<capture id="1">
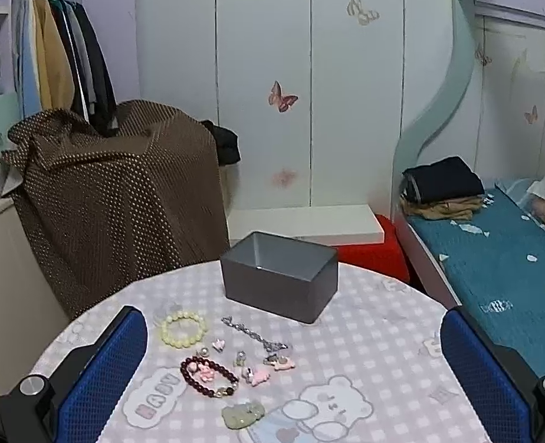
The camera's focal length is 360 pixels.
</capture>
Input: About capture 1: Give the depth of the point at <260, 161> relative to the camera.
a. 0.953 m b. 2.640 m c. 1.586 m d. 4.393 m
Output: c. 1.586 m
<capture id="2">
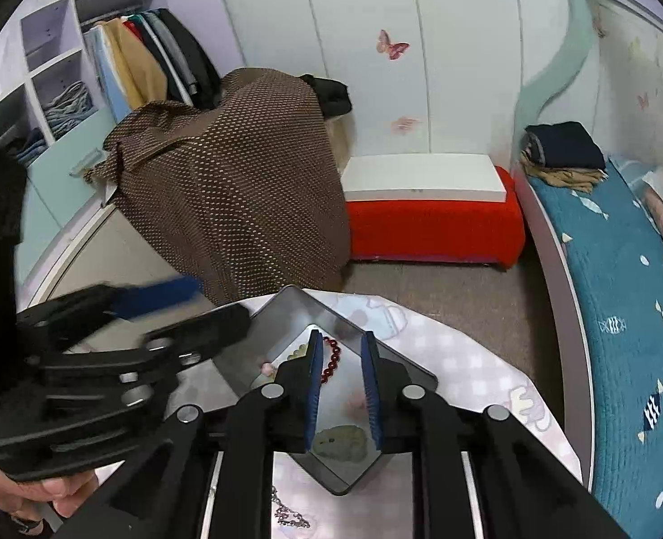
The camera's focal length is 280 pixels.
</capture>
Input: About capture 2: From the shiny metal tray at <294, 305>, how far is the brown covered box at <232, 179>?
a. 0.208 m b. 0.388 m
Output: b. 0.388 m
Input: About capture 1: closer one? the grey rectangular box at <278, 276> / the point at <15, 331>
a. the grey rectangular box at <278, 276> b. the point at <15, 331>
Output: a. the grey rectangular box at <278, 276>
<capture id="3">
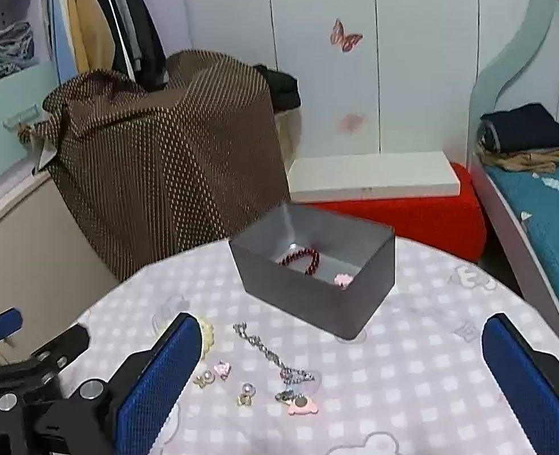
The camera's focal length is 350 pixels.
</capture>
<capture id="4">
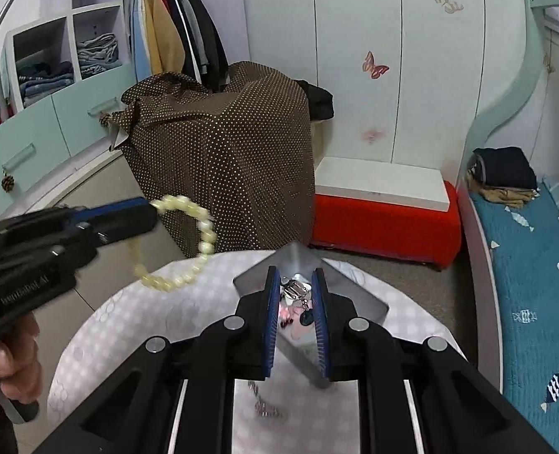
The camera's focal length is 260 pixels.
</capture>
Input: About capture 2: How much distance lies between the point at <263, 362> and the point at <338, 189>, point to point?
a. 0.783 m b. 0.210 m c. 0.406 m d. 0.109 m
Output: a. 0.783 m
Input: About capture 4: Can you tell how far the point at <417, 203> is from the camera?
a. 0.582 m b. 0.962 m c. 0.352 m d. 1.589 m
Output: b. 0.962 m
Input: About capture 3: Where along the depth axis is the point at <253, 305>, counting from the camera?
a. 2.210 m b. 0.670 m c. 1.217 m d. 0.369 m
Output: d. 0.369 m
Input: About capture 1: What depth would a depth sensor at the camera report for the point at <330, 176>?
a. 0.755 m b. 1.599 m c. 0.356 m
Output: b. 1.599 m
